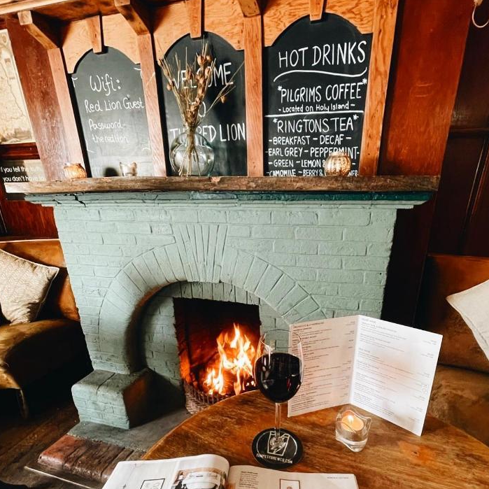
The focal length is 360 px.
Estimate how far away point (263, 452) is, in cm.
60.5
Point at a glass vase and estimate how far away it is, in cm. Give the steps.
Position in the image: (191, 154)
Opposite edges: (178, 135), (207, 175)
Apparent size = sqrt((207 - 178)^2 + (175 - 135)^2) = 49 px
Actual size: about 14.7 cm
Depth = focal length * actual size / apparent size = 360 * 14.7 / 49 = 108.0 cm
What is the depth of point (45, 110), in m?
1.270
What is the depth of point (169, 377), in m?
1.376
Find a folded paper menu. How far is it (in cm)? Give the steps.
Position in the image: (367, 369)
Opposite edges: (304, 359), (433, 377)
Apparent size = sqrt((433 - 304)^2 + (377 - 359)^2) = 130 px
Actual size: about 23.6 cm
Depth = focal length * actual size / apparent size = 360 * 23.6 / 130 = 65.4 cm
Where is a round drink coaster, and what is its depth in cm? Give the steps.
Position in the image: (278, 452)
Opposite edges: (251, 446), (301, 452)
Apparent size = sqrt((301 - 251)^2 + (452 - 446)^2) = 50 px
Actual size: about 8.5 cm
Depth = focal length * actual size / apparent size = 360 * 8.5 / 50 = 61.2 cm
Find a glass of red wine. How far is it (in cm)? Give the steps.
Position in the image: (280, 392)
Opposite edges: (277, 467), (280, 329)
Apparent size = sqrt((280 - 277)^2 + (467 - 329)^2) = 138 px
Actual size: about 23.2 cm
Depth = focal length * actual size / apparent size = 360 * 23.2 / 138 = 60.5 cm
